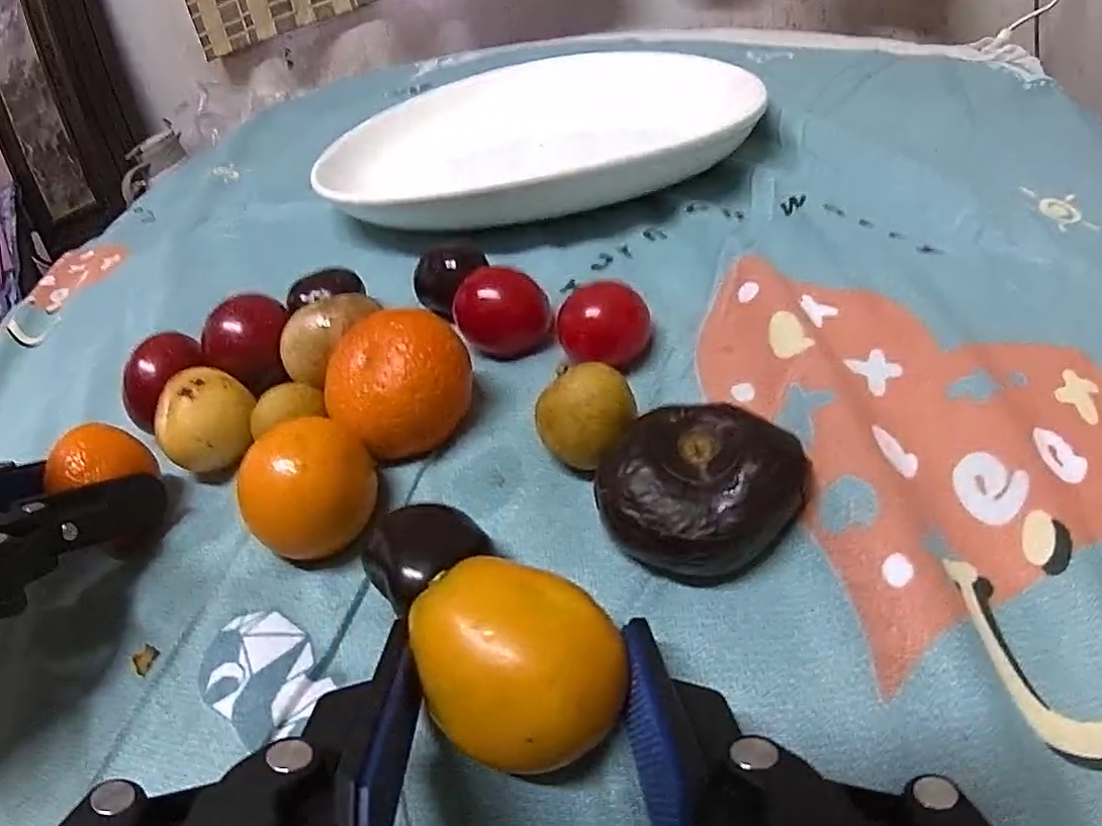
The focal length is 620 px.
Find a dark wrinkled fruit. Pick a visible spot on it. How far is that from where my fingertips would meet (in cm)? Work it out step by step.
Where the fingertips would meet: pixel (530, 651), depth ≈ 12.9 cm
Dark wrinkled fruit: pixel (698, 488), depth ≈ 12.9 cm
Ahead = object depth - fingertip depth = 12.9 - 12.9 = 0.0 cm
Right of the fingertips ≈ 3.6 cm
Down from the fingertips ≈ -3.5 cm
Total distance = √(ahead² + right² + down²) = √(0.0² + 3.6² + (-3.5)²) = 5.0 cm
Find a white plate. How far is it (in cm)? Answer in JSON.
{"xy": [574, 132], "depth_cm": 33.3}
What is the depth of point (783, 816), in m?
0.062
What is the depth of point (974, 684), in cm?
9.1
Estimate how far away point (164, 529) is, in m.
0.189
